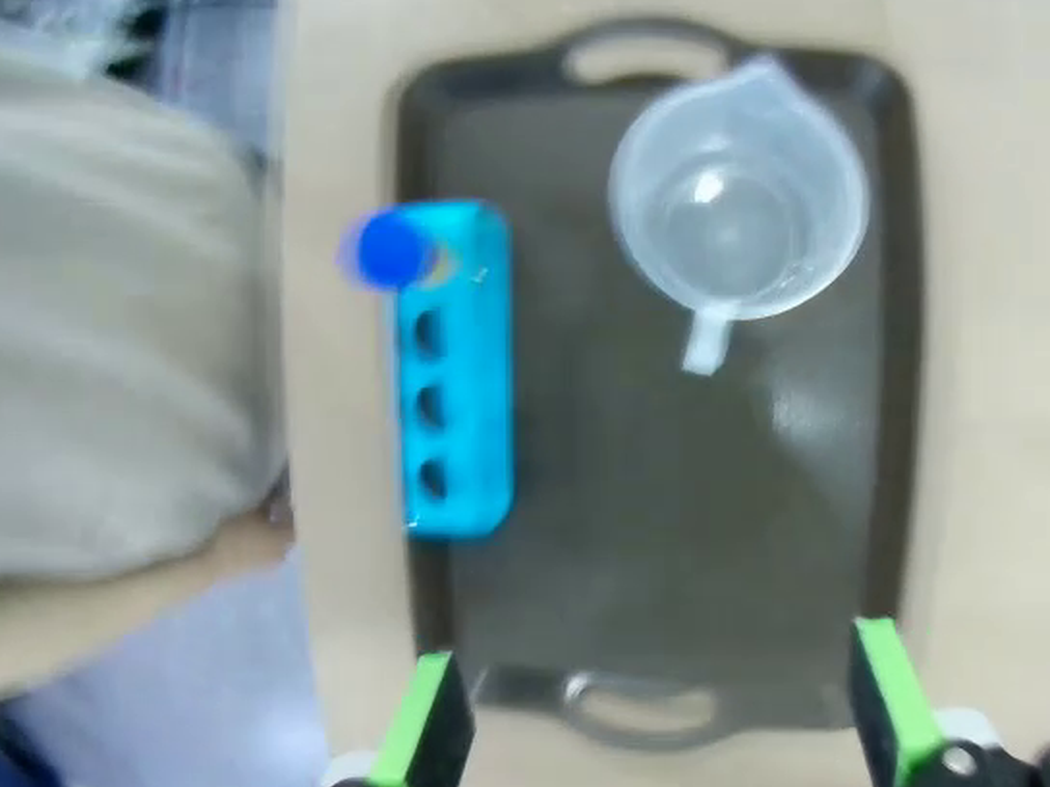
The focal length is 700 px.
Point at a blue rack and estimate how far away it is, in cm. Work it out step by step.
Location: (452, 375)
Edges: (425, 204), (445, 539)
Span in the image = sqrt((445 - 425)**2 + (539 - 204)**2) = 336 px
Real span ~ 17.8 cm
Distance = focal length * real span / span in the image = 700 * 17.8 / 336 = 37.1 cm
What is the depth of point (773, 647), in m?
0.41
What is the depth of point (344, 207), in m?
0.40
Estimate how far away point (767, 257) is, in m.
0.36
